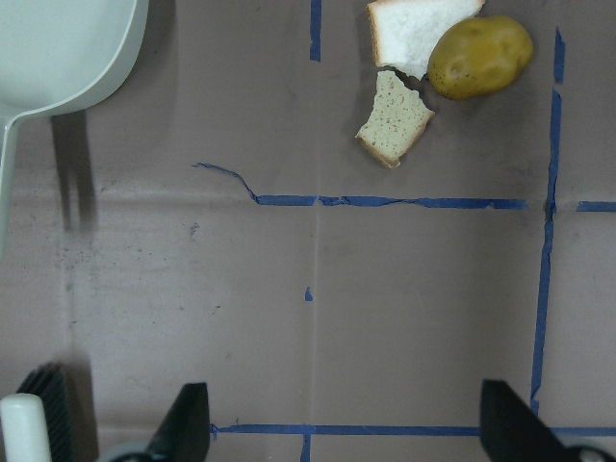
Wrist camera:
Seen from the camera, which direction should I sweep my arm to get from the yellow-brown potato over to the dustpan: right or left?
left
Put a dot at the midpoint of the yellow-brown potato and the dustpan: is the dustpan to the dot's left or right?
left
